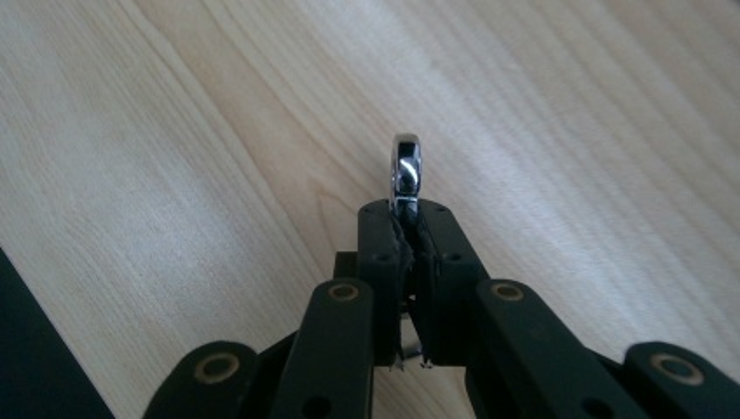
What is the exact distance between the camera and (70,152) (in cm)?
13.1

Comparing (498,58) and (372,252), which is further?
(498,58)

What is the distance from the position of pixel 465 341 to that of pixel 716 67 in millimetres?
121

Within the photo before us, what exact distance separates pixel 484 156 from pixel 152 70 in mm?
117

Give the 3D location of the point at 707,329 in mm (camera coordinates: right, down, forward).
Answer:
(103, 36, 115)

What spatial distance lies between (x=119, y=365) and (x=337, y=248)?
3.26 inches

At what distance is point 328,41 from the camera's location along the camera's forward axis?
127mm

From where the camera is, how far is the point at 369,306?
68 millimetres

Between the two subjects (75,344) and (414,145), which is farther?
(75,344)

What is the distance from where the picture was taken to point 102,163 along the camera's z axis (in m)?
0.130

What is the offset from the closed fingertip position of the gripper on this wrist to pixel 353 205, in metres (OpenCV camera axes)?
(-0.014, -0.008, 0.011)

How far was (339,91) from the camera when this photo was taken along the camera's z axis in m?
0.126

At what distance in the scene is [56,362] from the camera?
0.418ft

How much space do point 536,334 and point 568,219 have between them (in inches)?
2.80

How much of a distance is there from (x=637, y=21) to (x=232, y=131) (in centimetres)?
13.6

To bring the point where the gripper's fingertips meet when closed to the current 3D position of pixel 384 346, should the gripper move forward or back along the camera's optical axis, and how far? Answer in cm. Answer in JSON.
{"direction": "back", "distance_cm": 3.3}

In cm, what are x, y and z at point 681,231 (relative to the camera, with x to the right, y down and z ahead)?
(9.7, 0.7, 11.7)

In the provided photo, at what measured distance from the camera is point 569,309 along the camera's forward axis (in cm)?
11.7

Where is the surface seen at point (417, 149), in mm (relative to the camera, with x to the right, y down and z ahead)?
(11, -14, 89)

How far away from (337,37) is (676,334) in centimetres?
14.2

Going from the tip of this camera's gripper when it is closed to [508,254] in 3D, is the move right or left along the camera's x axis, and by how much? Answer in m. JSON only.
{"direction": "right", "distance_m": 0.035}

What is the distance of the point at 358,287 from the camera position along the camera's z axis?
7.4 centimetres

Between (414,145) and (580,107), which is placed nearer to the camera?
(414,145)

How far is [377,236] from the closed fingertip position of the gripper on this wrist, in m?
0.027

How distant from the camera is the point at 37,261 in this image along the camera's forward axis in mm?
129
